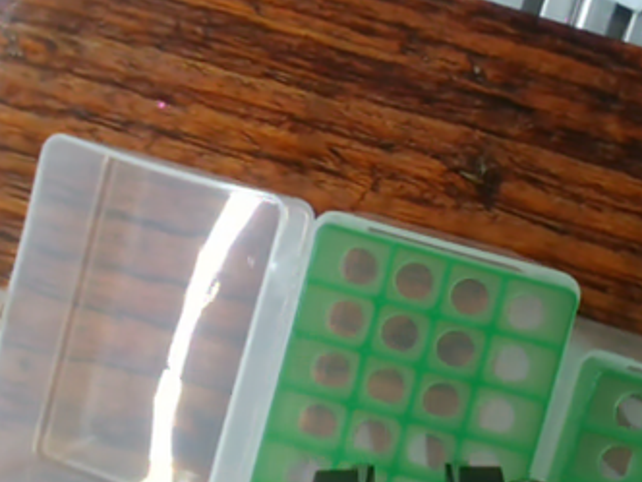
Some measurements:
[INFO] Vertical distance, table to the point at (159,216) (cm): 1.7
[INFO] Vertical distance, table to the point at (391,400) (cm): 13.7
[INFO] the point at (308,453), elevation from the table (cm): 13.7
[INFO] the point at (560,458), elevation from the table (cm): 13.8
